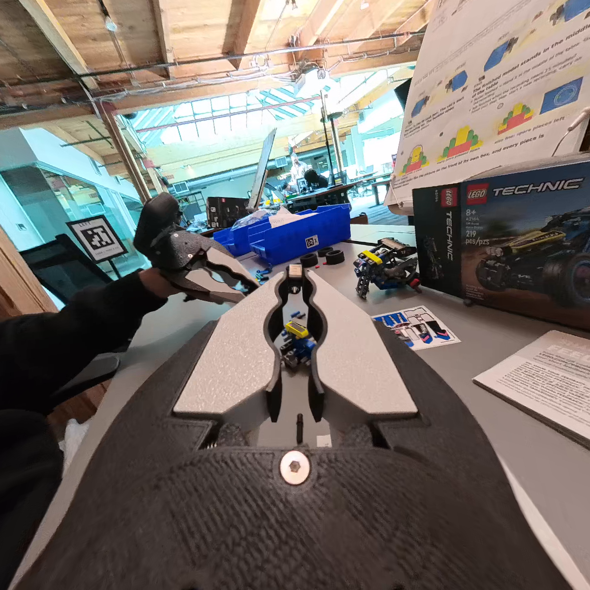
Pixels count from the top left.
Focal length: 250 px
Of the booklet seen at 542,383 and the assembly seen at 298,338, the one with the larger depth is the assembly.
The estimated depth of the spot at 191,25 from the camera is 143.7 inches.
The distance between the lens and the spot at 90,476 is 2.0 inches.
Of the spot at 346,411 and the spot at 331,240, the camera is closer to the spot at 346,411.
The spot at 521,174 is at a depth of 8.5 inches.
